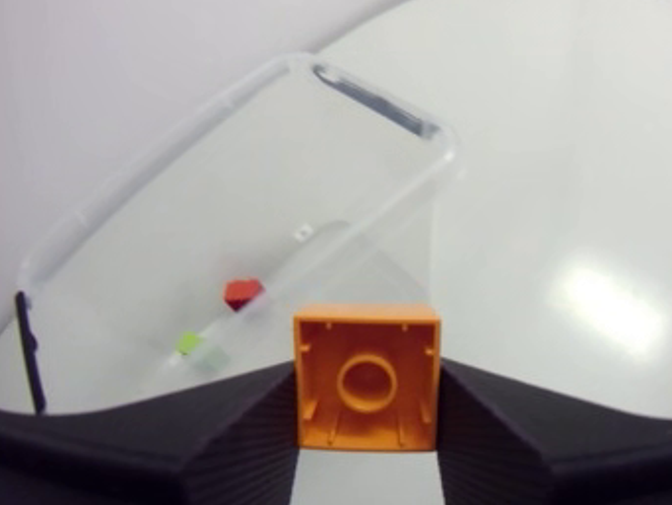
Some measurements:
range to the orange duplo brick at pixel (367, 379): 10.1 cm
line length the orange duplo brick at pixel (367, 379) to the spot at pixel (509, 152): 40.7 cm
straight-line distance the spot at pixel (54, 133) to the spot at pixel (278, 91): 33.5 cm
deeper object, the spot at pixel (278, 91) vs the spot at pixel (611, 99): The spot at pixel (611, 99)
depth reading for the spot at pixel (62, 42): 41.0 cm
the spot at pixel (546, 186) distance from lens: 40.5 cm
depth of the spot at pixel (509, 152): 44.2 cm
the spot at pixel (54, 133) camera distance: 46.5 cm
